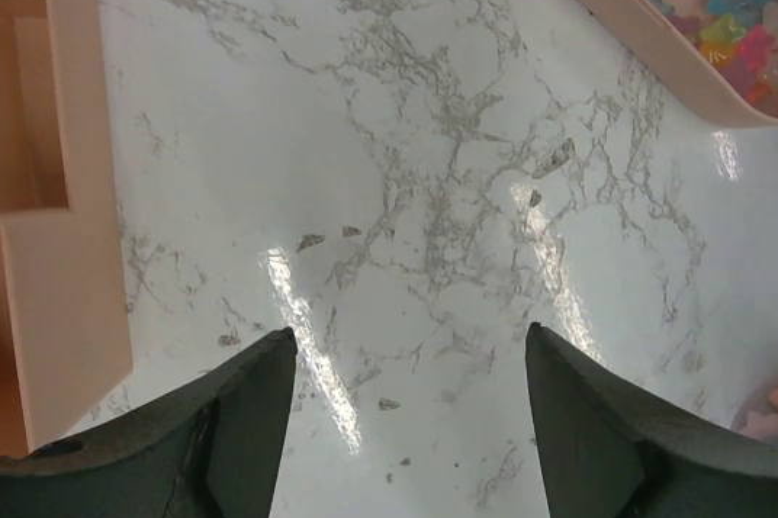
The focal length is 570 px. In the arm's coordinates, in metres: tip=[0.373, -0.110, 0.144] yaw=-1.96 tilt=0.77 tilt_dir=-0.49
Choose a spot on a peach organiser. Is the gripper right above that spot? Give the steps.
Peach organiser: at (73, 212)
Going straight down, the gripper lands at: (387, 279)
Offset right in the picture ≈ -0.123 m
Offset up in the picture ≈ 0.035 m
Picture right, in the arm's axes = (cos(yaw), sin(yaw)) = (cos(-1.96), sin(-1.96)) = (-0.379, -0.925)
Picture up, in the arm's axes = (-sin(yaw), cos(yaw)) = (0.925, -0.379)
Move = offset right × picture right + offset up × picture up = -0.123 × (-0.379, -0.925) + 0.035 × (0.925, -0.379) = (0.079, 0.101) m
Target = tip + move = (0.373, -0.110) + (0.079, 0.101) = (0.452, -0.009) m
Distance to move = √(0.079² + 0.101²) = 0.128 m
Lined up (within 0.02 m)? 0.128 ≥ 0.02, so no
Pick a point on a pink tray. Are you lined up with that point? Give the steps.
Pink tray: at (653, 52)
Going straight down, the gripper lands at: (387, 279)
Offset right in the picture ≈ 0.122 m
Offset up in the picture ≈ 0.104 m
Picture right, in the arm's axes = (cos(yaw), sin(yaw)) = (cos(-1.96), sin(-1.96)) = (-0.379, -0.925)
Picture up, in the arm's axes = (-sin(yaw), cos(yaw)) = (0.925, -0.379)
Move = offset right × picture right + offset up × picture up = 0.122 × (-0.379, -0.925) + 0.104 × (0.925, -0.379) = (0.050, -0.152) m
Target = tip + move = (0.373, -0.110) + (0.050, -0.152) = (0.423, -0.262) m
Distance to move = √(0.050² + (-0.152)²) = 0.160 m
Lined up (within 0.02 m)? 0.160 ≥ 0.02, so no
